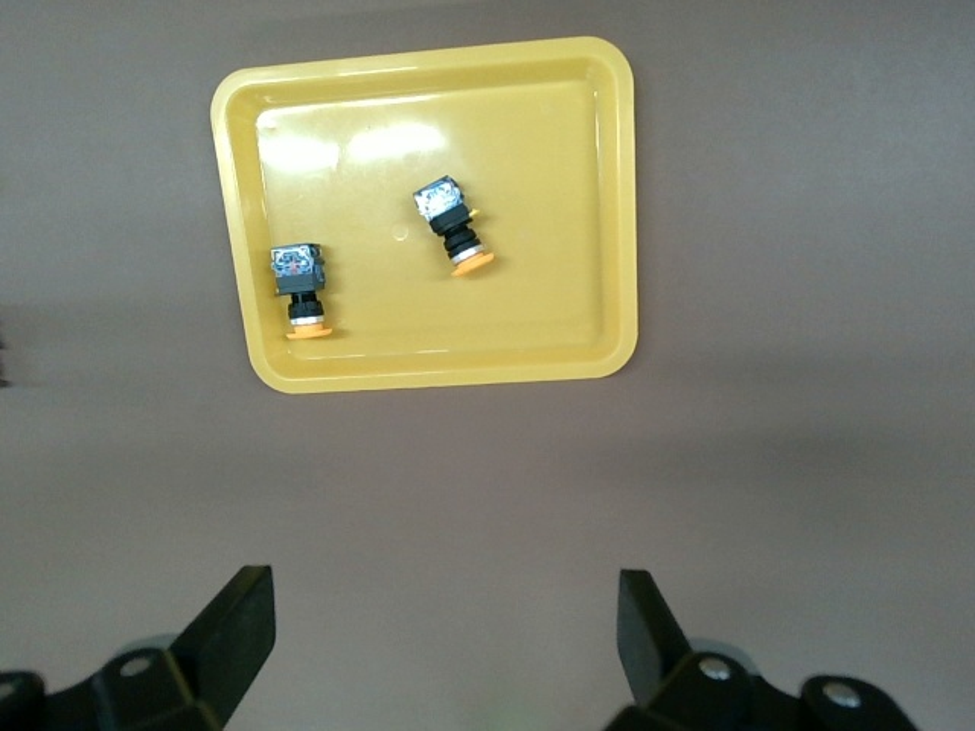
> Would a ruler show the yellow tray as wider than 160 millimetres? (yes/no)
Yes
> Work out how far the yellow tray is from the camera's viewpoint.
Maybe 493 millimetres.
